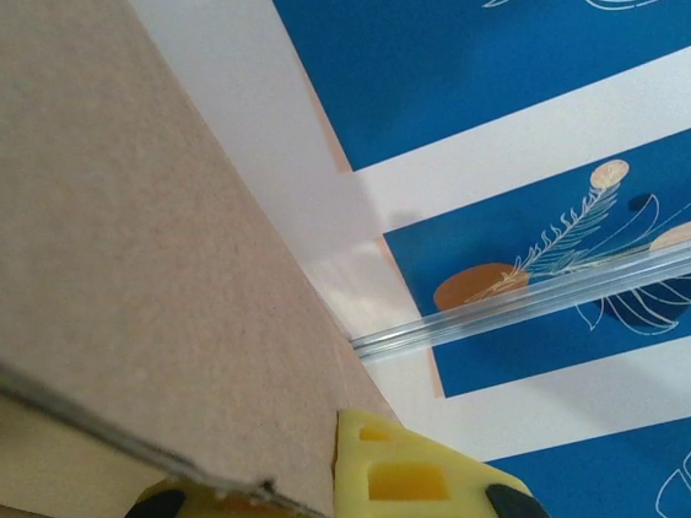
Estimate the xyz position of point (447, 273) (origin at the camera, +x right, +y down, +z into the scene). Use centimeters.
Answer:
(16.1, 2.2, 77.5)

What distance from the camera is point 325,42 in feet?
1.49

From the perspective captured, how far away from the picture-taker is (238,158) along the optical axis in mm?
541

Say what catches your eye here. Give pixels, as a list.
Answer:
- cardboard wall (95, 233)

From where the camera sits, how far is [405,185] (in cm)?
61.4

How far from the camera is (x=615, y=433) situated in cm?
70.6

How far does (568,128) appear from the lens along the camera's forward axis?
58.0 centimetres

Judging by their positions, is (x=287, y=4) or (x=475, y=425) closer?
(x=287, y=4)

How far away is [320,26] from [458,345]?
0.60 metres

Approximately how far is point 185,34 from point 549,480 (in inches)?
28.76

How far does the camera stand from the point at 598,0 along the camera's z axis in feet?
1.52

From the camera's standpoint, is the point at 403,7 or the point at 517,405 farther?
the point at 517,405

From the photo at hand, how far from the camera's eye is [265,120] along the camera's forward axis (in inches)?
20.05

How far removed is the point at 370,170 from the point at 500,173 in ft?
0.56

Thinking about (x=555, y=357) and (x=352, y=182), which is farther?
(x=555, y=357)

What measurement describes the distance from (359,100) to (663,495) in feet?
2.11

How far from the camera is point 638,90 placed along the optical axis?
55.0cm

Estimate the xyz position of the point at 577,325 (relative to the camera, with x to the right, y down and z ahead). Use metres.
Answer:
(0.384, 0.111, 0.811)
